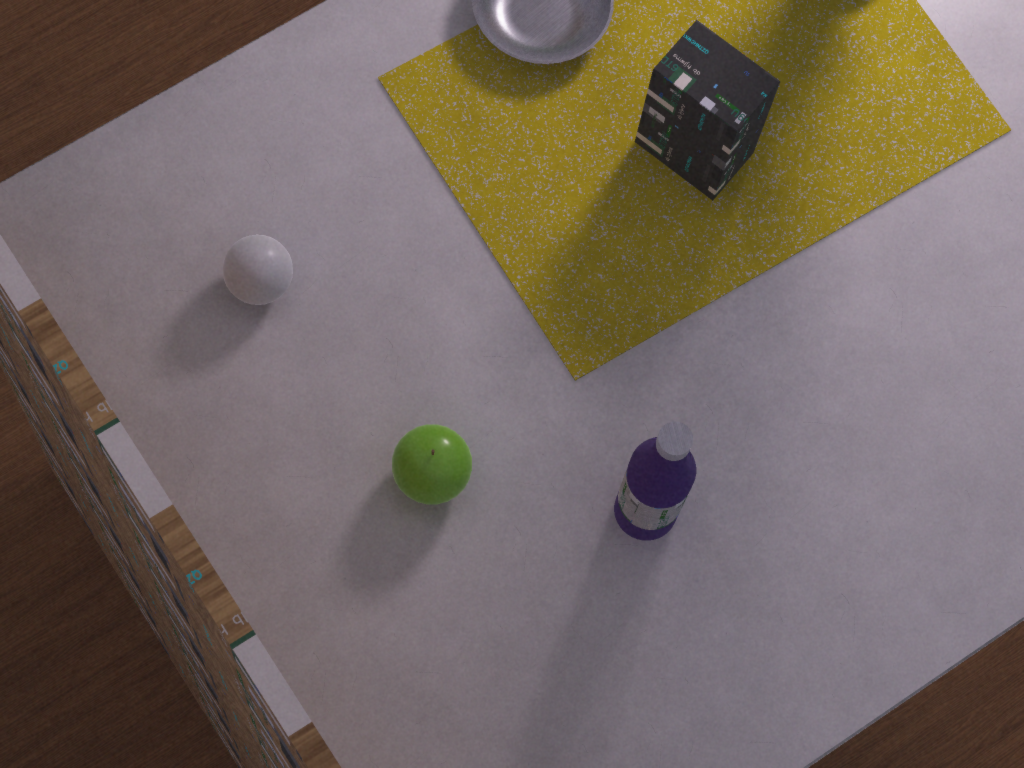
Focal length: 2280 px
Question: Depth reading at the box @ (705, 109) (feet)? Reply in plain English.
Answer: The box @ (705, 109) appears at a camera distance of 6.9 ft.

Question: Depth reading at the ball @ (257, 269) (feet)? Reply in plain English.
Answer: The ball @ (257, 269) appears at a camera distance of 7.0 ft.

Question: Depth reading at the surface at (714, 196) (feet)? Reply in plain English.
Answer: The surface at (714, 196) appears at a camera distance of 7.4 ft.

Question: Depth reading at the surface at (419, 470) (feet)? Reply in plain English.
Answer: The surface at (419, 470) appears at a camera distance of 6.8 ft.

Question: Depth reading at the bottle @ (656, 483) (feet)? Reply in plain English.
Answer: The bottle @ (656, 483) appears at a camera distance of 6.5 ft.

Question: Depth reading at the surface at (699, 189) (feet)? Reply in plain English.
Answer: The surface at (699, 189) appears at a camera distance of 7.4 ft.

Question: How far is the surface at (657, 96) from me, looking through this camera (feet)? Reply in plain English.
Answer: The distance from the camera to the surface at (657, 96) is 7.1 ft.

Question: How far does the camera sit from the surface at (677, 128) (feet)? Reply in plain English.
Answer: The distance from the camera to the surface at (677, 128) is 7.1 ft.

